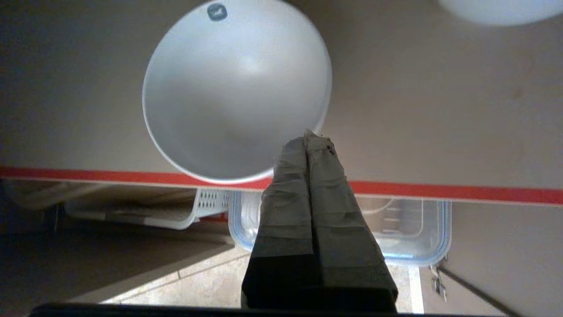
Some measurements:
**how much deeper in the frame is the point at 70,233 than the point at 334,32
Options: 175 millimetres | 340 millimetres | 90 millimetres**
340 millimetres

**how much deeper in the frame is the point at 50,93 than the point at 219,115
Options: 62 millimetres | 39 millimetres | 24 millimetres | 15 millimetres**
62 millimetres

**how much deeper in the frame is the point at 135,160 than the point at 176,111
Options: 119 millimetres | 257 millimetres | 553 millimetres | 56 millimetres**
56 millimetres

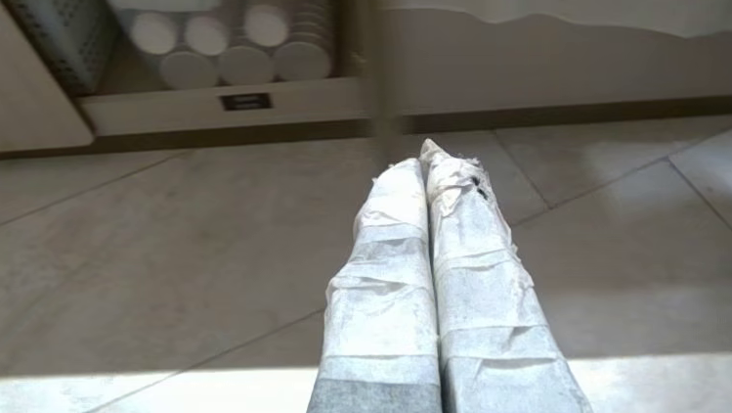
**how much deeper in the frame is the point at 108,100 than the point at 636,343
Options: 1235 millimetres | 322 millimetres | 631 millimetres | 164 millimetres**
164 millimetres

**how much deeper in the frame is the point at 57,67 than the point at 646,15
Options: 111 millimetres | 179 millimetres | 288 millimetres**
179 millimetres

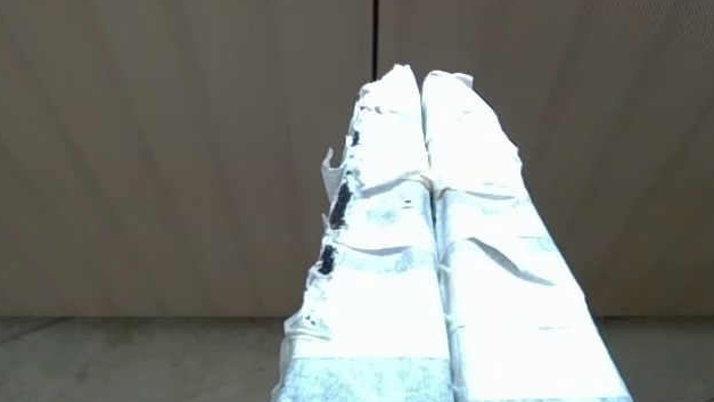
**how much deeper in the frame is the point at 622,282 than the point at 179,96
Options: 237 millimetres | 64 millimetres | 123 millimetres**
237 millimetres

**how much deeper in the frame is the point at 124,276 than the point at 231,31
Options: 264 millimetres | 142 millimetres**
264 millimetres

